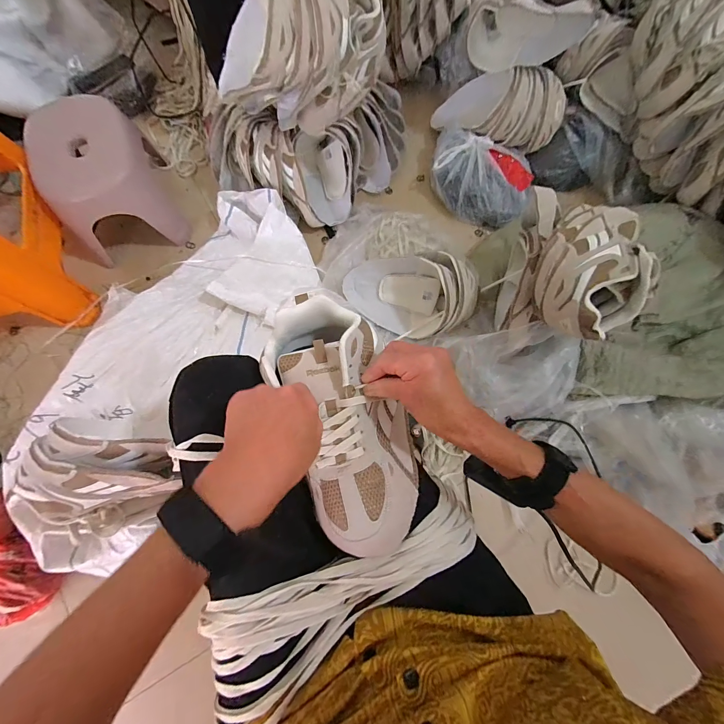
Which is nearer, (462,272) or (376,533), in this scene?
(376,533)

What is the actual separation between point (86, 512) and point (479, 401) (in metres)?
0.69

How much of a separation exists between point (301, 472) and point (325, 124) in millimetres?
798

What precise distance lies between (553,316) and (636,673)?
61.5 cm

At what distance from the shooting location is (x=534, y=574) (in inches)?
26.07

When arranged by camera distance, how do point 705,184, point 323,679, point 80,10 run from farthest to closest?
1. point 80,10
2. point 705,184
3. point 323,679

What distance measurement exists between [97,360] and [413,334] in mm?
632

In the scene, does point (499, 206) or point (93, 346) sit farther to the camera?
point (499, 206)

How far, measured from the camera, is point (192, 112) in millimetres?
887

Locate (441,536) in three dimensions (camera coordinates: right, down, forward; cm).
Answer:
(8.1, 17.5, 32.8)

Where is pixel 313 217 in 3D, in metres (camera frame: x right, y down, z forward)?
(-0.121, -0.358, 0.805)

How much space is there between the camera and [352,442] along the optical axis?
32.0cm

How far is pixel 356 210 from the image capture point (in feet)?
2.73

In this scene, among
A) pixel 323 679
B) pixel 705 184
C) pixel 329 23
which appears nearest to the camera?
pixel 323 679

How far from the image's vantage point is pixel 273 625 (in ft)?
0.95

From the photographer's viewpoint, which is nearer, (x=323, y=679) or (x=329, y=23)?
(x=323, y=679)

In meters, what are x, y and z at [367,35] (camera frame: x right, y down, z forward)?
(0.010, -0.614, 0.611)

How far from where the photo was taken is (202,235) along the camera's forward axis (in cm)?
82.2

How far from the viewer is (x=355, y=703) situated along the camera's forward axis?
0.902ft

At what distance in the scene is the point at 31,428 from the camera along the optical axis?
1.852 feet

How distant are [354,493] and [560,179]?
3.214ft

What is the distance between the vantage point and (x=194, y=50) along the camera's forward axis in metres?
0.80

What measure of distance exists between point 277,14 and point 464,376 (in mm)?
691
